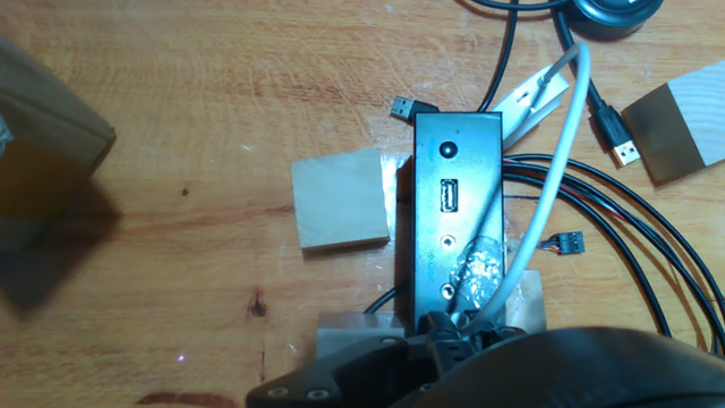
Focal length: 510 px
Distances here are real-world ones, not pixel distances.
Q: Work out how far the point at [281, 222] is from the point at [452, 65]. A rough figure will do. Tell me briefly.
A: roughly 15 cm
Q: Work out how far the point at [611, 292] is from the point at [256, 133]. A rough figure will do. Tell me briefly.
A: roughly 24 cm
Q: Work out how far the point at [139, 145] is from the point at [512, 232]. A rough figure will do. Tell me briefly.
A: roughly 24 cm
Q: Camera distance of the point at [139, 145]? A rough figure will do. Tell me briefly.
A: 33 cm or so.
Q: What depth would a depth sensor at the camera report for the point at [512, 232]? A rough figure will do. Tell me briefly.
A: Close to 32 cm.
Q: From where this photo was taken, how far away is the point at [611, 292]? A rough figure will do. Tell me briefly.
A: 31 cm.
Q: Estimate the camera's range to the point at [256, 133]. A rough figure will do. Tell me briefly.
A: 33 cm, roughly.
